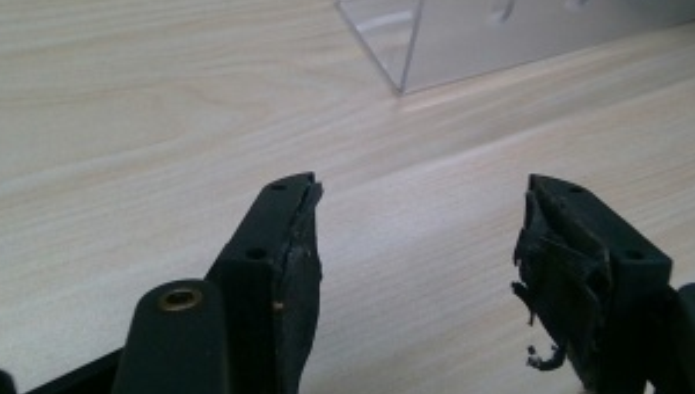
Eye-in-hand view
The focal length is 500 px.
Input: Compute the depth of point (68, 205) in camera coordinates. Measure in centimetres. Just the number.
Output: 16
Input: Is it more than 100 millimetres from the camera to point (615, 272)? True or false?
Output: false
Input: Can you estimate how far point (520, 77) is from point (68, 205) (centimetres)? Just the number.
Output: 18
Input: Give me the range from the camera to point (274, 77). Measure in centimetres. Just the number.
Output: 20
